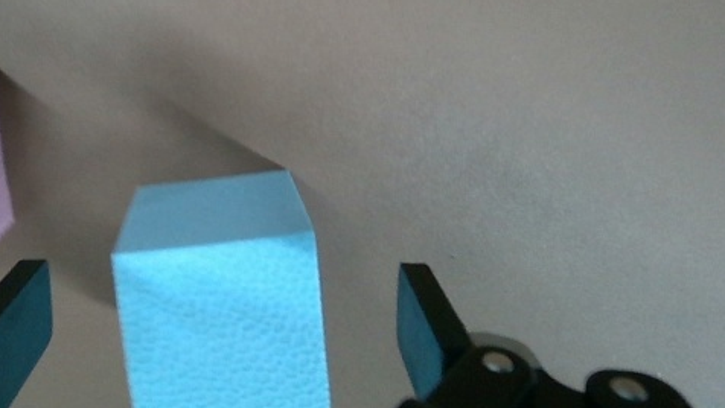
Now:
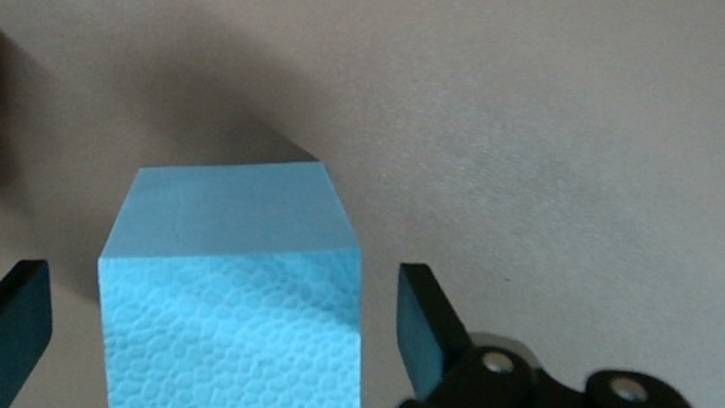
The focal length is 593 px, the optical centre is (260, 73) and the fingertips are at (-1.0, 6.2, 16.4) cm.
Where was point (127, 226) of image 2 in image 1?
[132, 230]
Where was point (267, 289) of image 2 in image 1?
[245, 269]
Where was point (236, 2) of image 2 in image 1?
[208, 44]
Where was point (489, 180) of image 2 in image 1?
[429, 175]
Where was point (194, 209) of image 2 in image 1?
[184, 214]
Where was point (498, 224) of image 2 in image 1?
[440, 211]
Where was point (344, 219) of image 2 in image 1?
[304, 212]
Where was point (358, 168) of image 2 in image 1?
[318, 172]
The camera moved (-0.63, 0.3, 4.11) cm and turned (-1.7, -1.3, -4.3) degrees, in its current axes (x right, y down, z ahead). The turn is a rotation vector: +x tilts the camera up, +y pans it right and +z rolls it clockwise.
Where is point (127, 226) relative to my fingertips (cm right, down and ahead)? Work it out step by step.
In image 1: (132, 230)
Lens distortion: small
Without the rotation = (132, 230) rotated by (1.7, 1.3, 4.3) degrees = (136, 201)
Disparity in y = 201 - 226 = -25 px
Pixels from centre = 201 - 73 = 128 px
Depth = (focal length * move down - pixels from centre * move ahead) / disparity = (593 * 0.3 - 128 * 4.11) / (-25) = (177.9 - 526.08) / (-25) = -348.18 / (-25) = 13.9 cm
Right of the camera = (x - centre x) * depth / focal length = (127 - 260) * 13.9 / 593 = -3.1 cm
Down from the camera = (y - centre y) * depth / focal length = (226 - 73) * 13.9 / 593 = 3.6 cm
Offset = (right, down, depth) - fingertips = (-3.1, 3.6, 13.9) - (-1.0, 6.2, 16.4) = (-2.1, -2.6, -2.5) cm
Would the fingertips close on that exact spot? no
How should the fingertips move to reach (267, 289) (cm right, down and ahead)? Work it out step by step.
In image 1: (245, 269)
Lens distortion: small
Without the rotation = (245, 269) rotated by (1.7, 1.3, 4.3) degrees = (245, 248)
Disparity in y = 248 - 289 = -41 px
Pixels from centre = 248 - 73 = 175 px
Depth = (focal length * move down - pixels from centre * move ahead) / disparity = (593 * 0.3 - 175 * 4.11) / (-41) = (177.9 - 719.25) / (-41) = -541.35 / (-41) = 13.2 cm
Right of the camera = (x - centre x) * depth / focal length = (267 - 260) * 13.2 / 593 = 0.2 cm
Down from the camera = (y - centre y) * depth / focal length = (289 - 73) * 13.2 / 593 = 4.8 cm
Offset = (right, down, depth) - fingertips = (0.2, 4.8, 13.2) - (-1.0, 6.2, 16.4) = (1.2, -1.4, -3.2) cm
Would the fingertips close on that exact spot? maybe
